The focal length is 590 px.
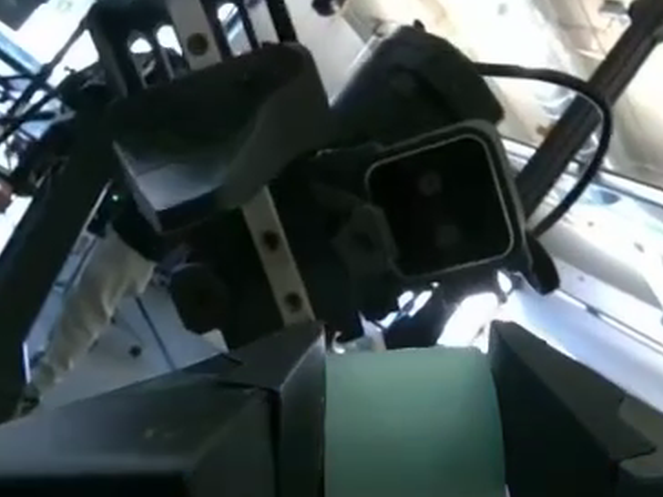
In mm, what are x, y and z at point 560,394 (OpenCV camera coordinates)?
(29, 19, 74)

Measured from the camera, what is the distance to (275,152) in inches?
5.69

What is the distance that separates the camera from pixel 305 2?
187.61 inches

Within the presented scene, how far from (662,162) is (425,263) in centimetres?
400.7

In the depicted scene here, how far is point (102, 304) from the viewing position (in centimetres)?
224.2

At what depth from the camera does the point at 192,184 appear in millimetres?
120

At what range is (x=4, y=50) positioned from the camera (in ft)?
9.595

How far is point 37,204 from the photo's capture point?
471 mm

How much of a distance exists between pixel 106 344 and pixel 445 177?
3.505 meters

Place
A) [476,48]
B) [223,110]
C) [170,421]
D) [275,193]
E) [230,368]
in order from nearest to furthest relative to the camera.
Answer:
[170,421]
[230,368]
[223,110]
[275,193]
[476,48]

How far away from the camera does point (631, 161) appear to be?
3.795 meters

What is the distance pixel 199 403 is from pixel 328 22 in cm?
518.8

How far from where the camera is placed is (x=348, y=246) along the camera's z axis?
19.6cm

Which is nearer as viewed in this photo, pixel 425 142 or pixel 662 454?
pixel 662 454

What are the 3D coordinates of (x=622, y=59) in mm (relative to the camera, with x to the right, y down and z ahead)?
(322, -210, 643)

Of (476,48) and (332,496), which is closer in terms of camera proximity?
(332,496)

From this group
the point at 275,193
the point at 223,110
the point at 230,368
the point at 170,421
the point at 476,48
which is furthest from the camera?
the point at 476,48

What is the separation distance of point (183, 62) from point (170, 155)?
0.047 metres

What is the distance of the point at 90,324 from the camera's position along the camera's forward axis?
7.437 ft

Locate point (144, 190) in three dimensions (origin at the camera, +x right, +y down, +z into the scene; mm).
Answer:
(-40, -12, 127)

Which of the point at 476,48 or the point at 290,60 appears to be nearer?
the point at 290,60

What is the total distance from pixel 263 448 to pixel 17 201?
1.760 meters

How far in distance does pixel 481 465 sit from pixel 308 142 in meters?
0.097
